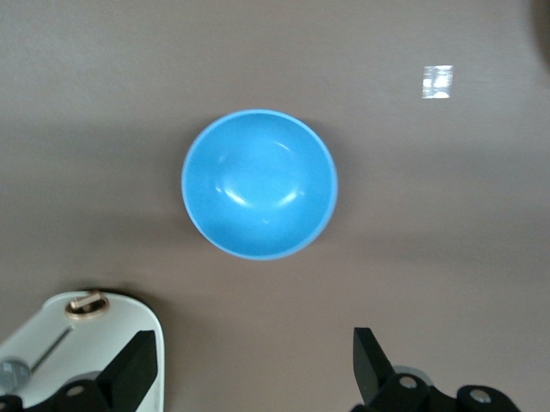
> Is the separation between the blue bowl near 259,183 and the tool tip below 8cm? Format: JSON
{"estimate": false}
